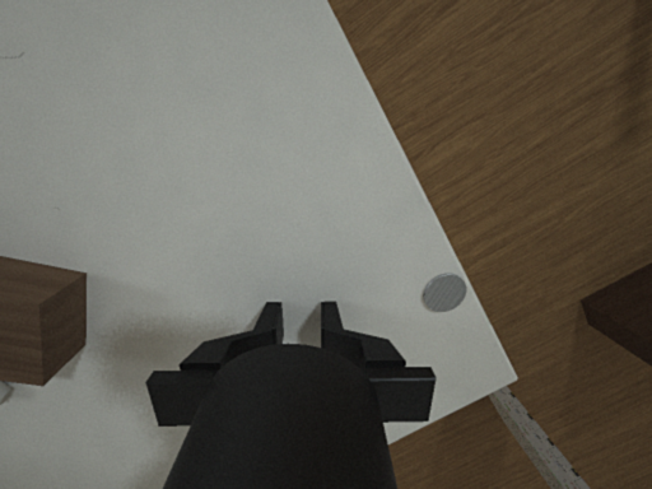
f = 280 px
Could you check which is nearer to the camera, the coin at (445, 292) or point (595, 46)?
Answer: The coin at (445, 292)
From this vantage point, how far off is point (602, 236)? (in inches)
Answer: About 46.1 inches
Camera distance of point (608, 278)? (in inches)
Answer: About 49.3 inches
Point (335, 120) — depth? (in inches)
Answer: About 4.4 inches
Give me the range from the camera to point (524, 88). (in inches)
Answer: About 36.9 inches
